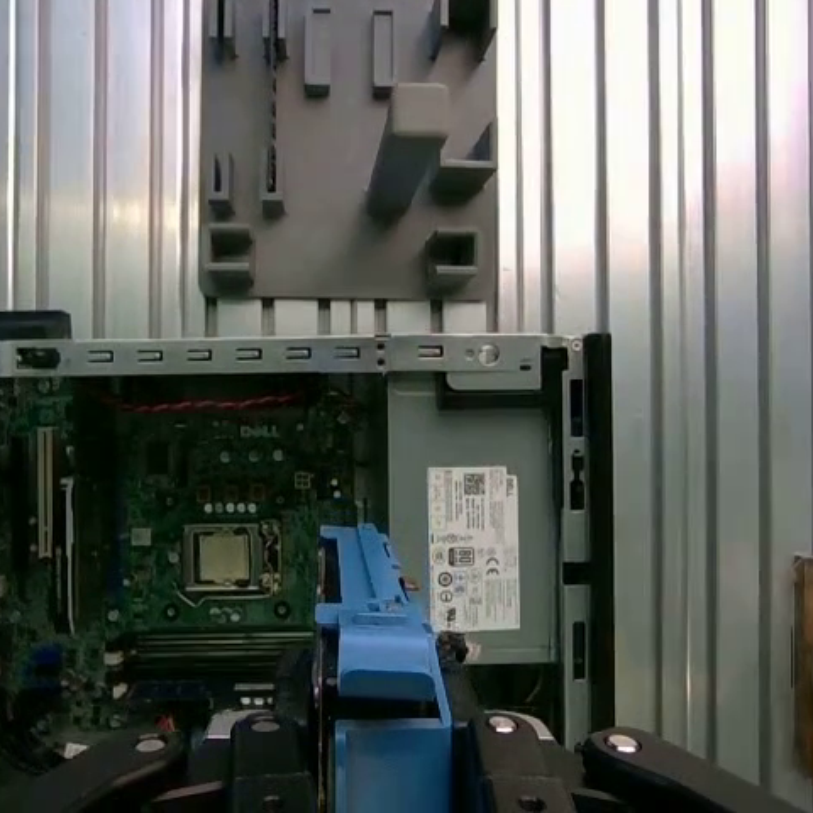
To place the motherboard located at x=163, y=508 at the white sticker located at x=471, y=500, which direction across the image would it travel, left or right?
Right
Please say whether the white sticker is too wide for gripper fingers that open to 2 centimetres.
Yes
